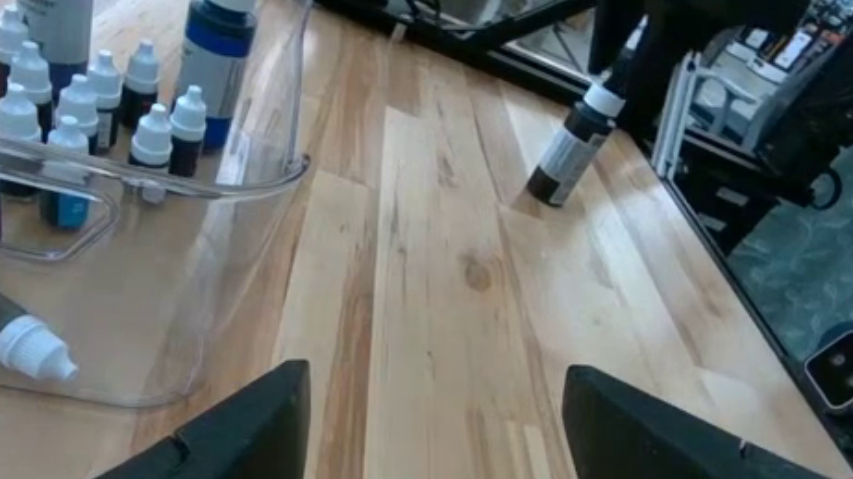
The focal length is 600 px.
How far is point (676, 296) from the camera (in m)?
0.451
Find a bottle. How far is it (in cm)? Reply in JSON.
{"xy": [219, 24], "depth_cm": 30.0}
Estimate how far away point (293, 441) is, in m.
0.094
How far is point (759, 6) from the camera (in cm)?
32.6
